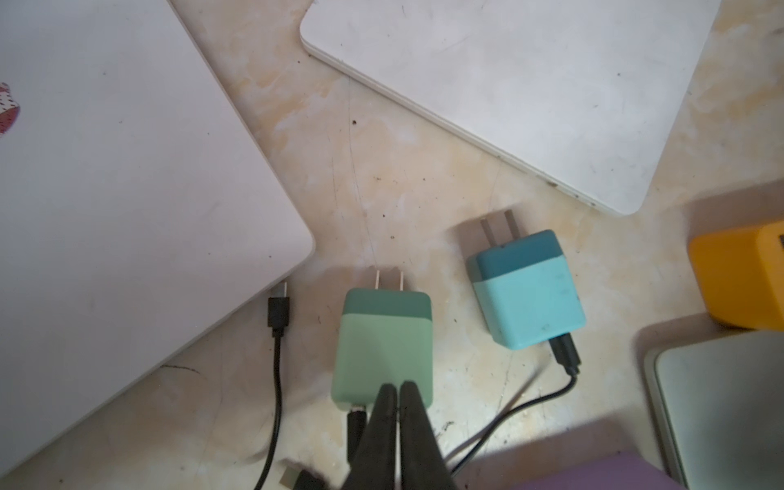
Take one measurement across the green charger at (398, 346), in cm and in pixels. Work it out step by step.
True size ≈ 4.0 cm
Edges: (337, 347), (432, 346)
Size in the image = √((432 − 337)² + (347 − 346)²) = 95 px
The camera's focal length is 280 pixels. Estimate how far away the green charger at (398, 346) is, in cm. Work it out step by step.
Distance = focal length × true size ÷ size in the image = 280 × 4.0 ÷ 95 = 11.8 cm
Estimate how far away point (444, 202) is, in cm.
15.9
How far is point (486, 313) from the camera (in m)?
0.140
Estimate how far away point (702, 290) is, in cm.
15.4
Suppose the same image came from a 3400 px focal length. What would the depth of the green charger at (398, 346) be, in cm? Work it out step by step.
Distance = focal length × true size ÷ size in the image = 3400 × 4.0 ÷ 95 = 143.2 cm
